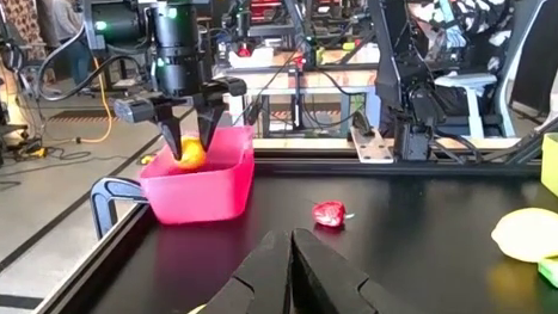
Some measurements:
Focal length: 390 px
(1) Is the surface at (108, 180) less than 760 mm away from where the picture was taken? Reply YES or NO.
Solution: YES
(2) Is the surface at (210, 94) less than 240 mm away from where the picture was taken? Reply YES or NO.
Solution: NO
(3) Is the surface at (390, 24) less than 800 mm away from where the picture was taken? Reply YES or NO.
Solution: YES
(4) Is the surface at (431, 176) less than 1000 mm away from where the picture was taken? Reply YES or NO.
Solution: YES
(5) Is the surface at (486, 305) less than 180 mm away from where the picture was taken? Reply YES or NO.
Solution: NO
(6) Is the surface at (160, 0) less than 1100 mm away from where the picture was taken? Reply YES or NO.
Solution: YES
